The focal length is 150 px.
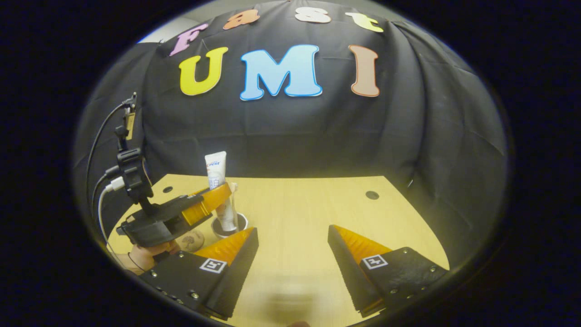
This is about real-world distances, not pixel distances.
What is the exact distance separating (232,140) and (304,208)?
0.505 meters

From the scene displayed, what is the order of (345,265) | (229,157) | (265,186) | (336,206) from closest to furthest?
(345,265)
(336,206)
(265,186)
(229,157)

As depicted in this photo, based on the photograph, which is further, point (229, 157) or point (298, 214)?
point (229, 157)

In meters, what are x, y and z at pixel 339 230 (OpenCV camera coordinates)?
(0.048, 0.072, 0.129)

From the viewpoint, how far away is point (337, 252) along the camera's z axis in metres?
0.108

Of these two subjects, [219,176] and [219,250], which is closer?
[219,250]

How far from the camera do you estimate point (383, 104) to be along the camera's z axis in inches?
20.54

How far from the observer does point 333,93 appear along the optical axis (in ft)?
1.747

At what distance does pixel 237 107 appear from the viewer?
0.604 metres

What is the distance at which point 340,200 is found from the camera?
0.478 meters

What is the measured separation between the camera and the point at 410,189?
635mm

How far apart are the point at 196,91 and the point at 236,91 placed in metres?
0.268

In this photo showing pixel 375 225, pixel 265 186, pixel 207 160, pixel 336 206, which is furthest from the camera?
pixel 265 186

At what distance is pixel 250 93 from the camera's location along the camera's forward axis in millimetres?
574

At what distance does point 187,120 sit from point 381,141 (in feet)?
3.420

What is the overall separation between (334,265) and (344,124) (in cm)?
59.8

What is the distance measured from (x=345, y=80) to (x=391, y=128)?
0.341 m

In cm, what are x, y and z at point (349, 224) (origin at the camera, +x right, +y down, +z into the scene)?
(17.0, 18.8, 37.2)

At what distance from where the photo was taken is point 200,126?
649 mm

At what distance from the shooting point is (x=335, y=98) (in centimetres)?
54.0

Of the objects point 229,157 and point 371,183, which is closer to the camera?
point 371,183

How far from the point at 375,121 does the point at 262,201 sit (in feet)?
2.049

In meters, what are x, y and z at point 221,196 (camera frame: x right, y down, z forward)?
(-0.120, 0.056, 0.225)
